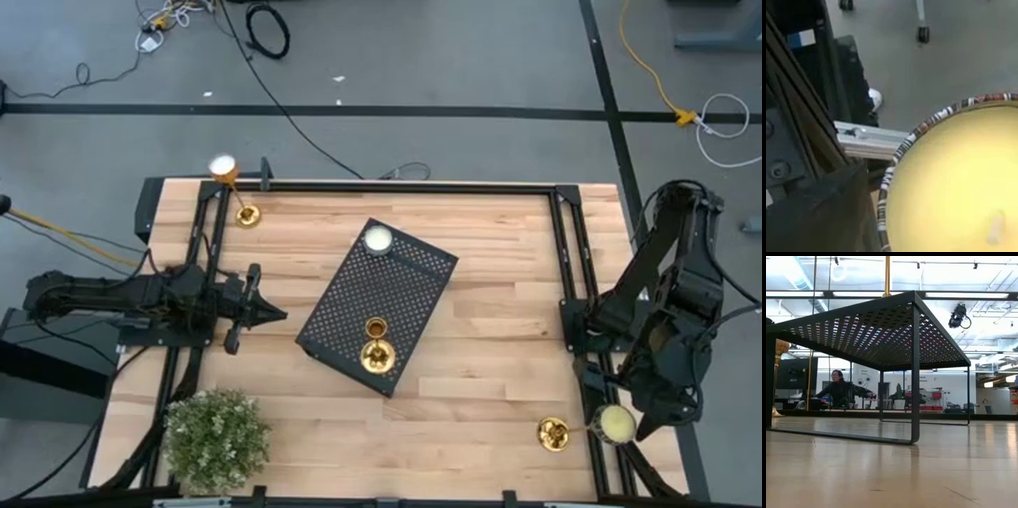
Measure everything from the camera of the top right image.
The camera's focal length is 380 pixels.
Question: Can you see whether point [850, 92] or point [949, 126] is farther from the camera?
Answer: point [850, 92]

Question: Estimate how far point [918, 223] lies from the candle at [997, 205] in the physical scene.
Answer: about 2.0 cm

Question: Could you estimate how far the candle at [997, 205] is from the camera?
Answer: about 9.0 cm

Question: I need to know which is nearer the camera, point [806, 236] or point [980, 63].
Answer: point [806, 236]

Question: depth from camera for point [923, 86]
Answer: about 145.0 cm

